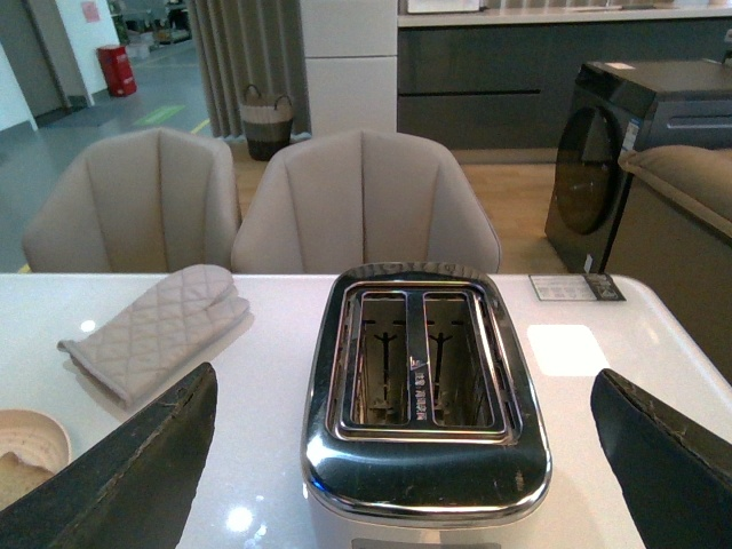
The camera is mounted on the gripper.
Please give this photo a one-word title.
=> Toaster
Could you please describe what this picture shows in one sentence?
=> A shiny two-slot toaster stands on a white table between two dark gripper fingers, with a quilted oven mitt and a beige dish to its left and two padded chairs behind the table.
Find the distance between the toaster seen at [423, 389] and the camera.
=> approximately 0.307 meters
